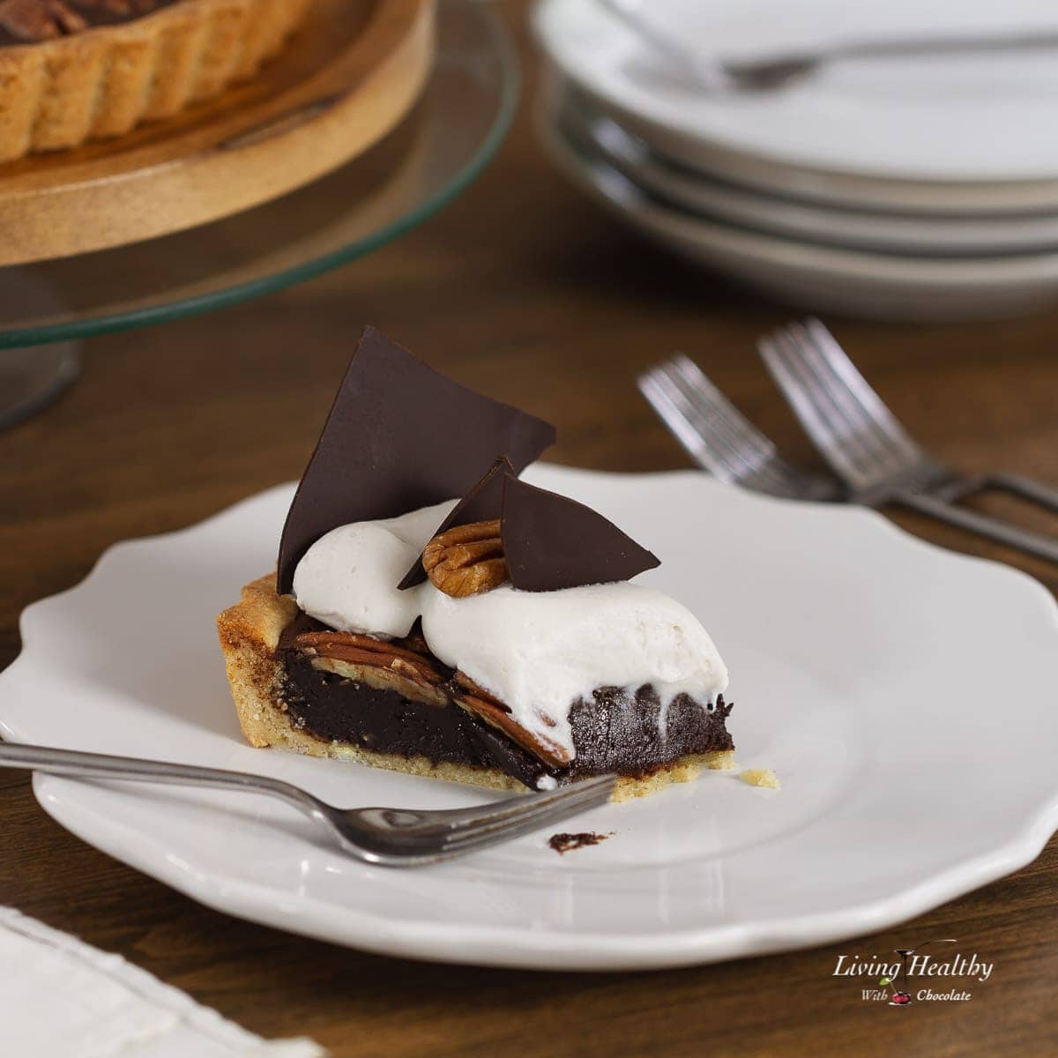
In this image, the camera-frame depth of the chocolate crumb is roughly 408 millimetres.
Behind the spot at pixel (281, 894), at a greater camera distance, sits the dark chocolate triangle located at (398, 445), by 83 millimetres.
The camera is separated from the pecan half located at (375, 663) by 436 millimetres.
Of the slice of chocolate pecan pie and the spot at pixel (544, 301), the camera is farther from the spot at pixel (544, 301).
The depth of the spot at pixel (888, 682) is 452 millimetres.
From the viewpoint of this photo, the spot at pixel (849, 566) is 493 millimetres away.
